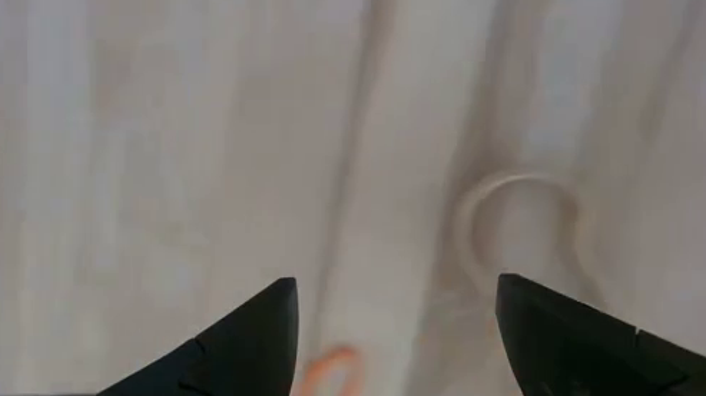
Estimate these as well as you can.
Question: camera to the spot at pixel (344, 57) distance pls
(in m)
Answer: 0.189

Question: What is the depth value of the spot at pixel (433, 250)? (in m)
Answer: 0.199

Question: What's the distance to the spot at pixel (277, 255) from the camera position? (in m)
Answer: 0.204

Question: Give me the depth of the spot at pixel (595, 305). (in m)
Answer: 0.197

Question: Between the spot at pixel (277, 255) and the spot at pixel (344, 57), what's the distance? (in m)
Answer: 0.089

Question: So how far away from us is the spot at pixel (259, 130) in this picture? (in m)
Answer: 0.196

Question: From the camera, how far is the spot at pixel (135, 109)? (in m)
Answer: 0.199

